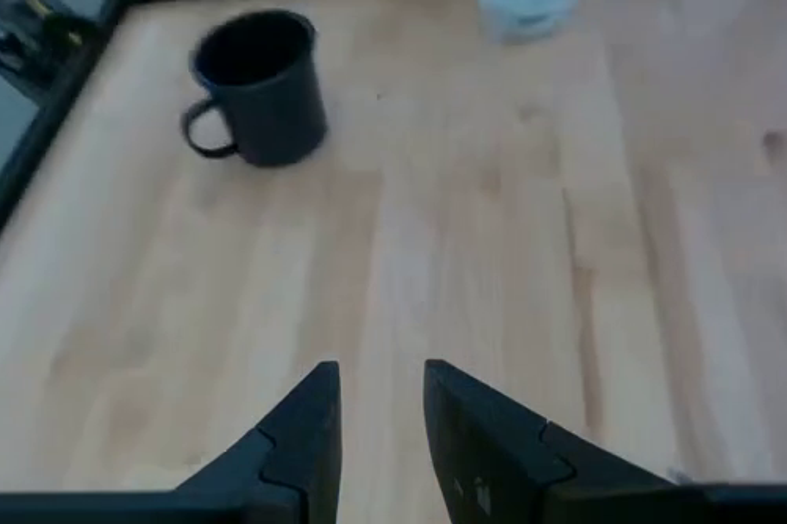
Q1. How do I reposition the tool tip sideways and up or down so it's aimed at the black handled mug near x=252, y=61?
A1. Shift it 0.079m to the left and 0.090m up.

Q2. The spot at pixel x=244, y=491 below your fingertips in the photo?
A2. Yes.

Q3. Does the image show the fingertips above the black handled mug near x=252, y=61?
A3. No.

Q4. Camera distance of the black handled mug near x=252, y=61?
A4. Close to 0.432m.

